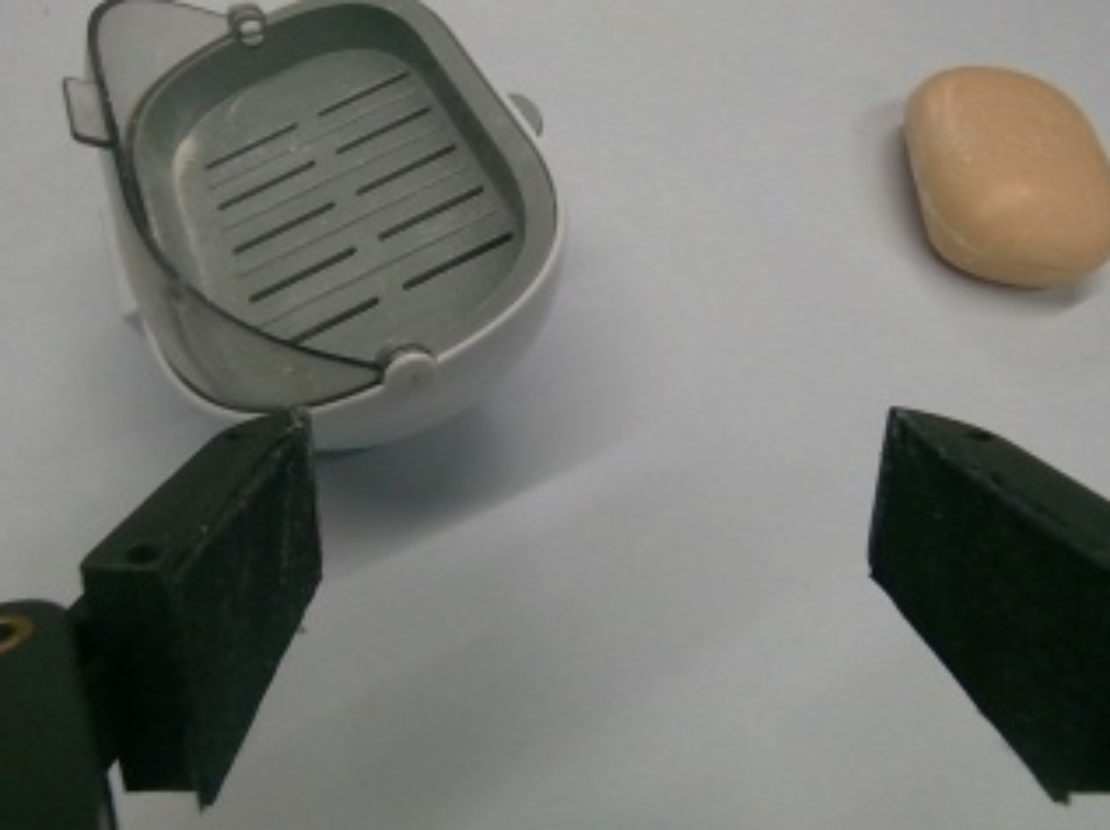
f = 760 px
Operator: If the tan soap bar should be pushed away from the grey slotted insert, do the fingers go on its left or right side in the camera image?
Robot: left
Operator: To keep a tool well away from the grey slotted insert, on which side of the tan soap bar should it wait, left or right in the image?
Robot: right
